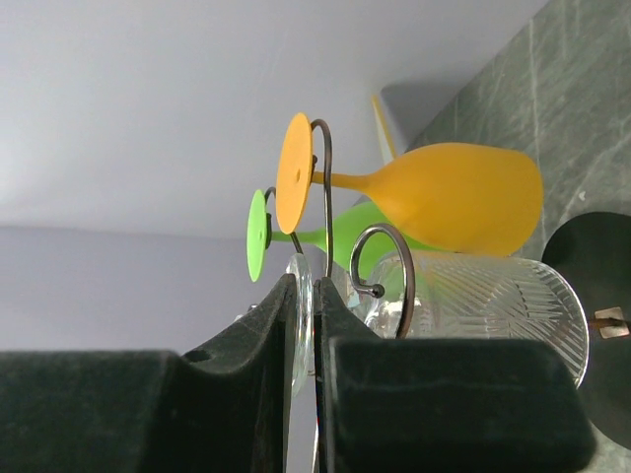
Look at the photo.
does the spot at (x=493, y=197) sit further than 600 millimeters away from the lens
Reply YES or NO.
NO
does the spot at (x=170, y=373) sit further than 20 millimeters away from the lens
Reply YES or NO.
YES
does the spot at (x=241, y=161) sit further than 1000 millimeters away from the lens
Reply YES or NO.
NO
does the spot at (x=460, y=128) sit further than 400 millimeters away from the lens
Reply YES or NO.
YES
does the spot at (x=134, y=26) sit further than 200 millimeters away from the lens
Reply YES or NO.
YES
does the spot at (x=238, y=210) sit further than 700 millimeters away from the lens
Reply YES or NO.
YES
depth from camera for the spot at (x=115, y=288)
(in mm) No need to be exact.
The spot at (x=115, y=288) sits about 945 millimeters away.
